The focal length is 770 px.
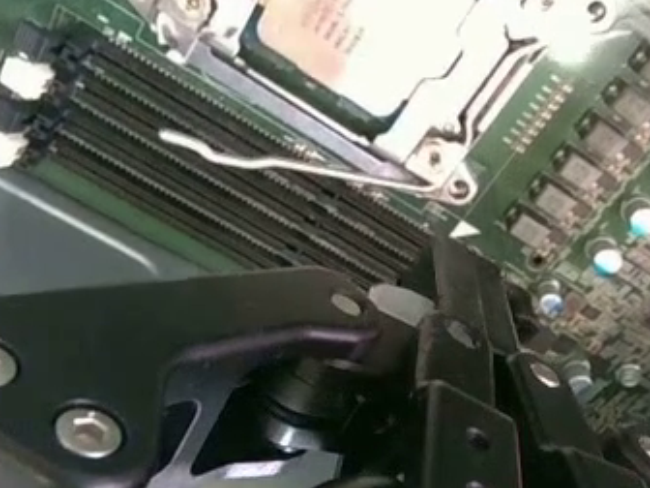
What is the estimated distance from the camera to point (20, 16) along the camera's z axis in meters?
0.206

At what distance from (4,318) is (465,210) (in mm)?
155

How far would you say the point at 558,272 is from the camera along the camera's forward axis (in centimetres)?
22.3

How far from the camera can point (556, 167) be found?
0.669 feet

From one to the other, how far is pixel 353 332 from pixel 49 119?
13.2 centimetres

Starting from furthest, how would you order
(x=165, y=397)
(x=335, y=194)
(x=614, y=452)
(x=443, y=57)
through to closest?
(x=335, y=194) > (x=443, y=57) > (x=614, y=452) > (x=165, y=397)

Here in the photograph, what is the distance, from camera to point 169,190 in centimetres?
22.2

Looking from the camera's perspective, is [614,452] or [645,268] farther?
[645,268]

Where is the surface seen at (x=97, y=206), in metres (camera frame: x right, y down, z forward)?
(-0.064, -0.010, 0.228)

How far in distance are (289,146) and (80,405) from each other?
5.73 inches

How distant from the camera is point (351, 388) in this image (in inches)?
4.27

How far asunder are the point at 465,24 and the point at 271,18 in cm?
4.6

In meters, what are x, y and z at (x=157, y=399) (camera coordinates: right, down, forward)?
(-0.017, 0.016, 0.079)

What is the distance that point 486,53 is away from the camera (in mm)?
190

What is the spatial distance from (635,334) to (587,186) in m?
0.058

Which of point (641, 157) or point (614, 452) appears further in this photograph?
point (641, 157)

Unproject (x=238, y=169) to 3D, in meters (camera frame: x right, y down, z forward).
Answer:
(-0.023, -0.020, 0.217)

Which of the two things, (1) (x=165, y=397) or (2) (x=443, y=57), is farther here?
(2) (x=443, y=57)

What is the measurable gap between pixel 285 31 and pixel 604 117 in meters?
0.084

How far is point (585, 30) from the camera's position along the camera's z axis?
0.189 meters

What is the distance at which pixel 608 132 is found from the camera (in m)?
0.194

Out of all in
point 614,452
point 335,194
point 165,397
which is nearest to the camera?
point 165,397

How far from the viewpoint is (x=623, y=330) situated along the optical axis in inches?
9.03
